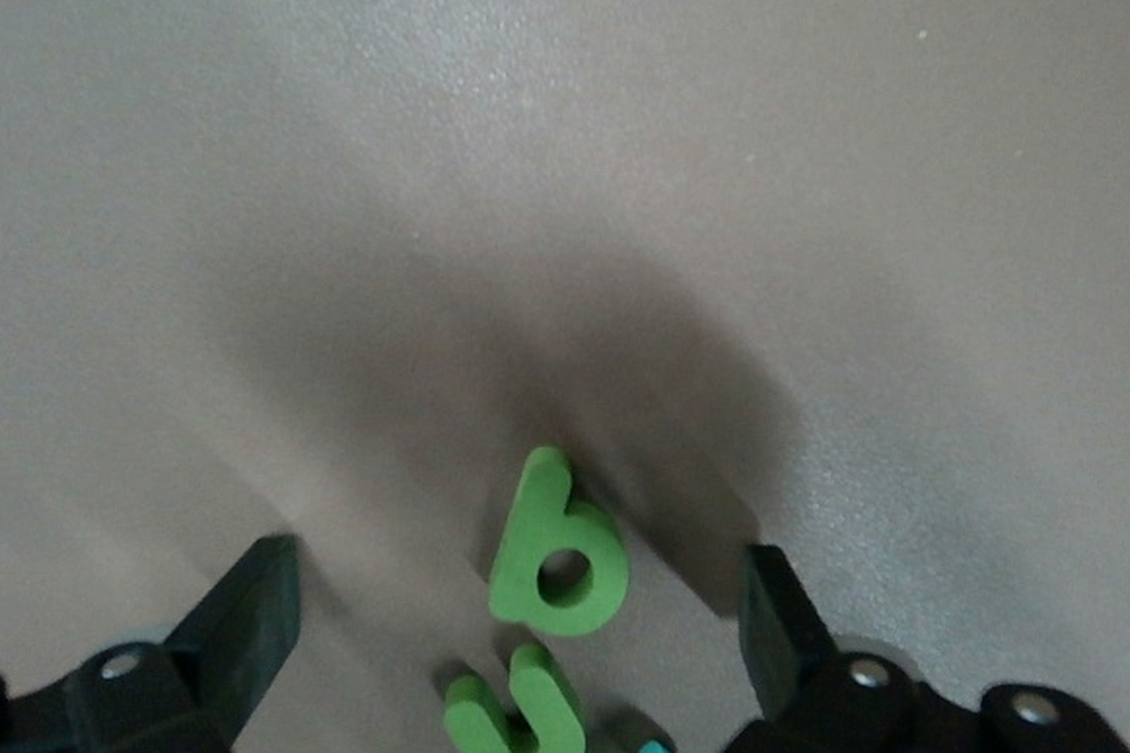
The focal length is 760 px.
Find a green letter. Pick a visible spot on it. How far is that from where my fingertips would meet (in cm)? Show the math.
Where the fingertips would meet: at (520, 579), depth ≈ 16.4 cm
Green letter: at (557, 549), depth ≈ 14.7 cm
Forward = object depth - fingertip depth = 14.7 - 16.4 = -1.7 cm
Right of the fingertips ≈ 0.8 cm
Down from the fingertips ≈ -1.3 cm
Straight-line distance = sqrt(forward^2 + right^2 + down^2) = sqrt((-1.7)^2 + 0.8^2 + (-1.3)^2) = 2.3 cm
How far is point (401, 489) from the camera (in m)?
0.144
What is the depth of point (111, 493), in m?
0.143
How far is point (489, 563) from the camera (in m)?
0.147
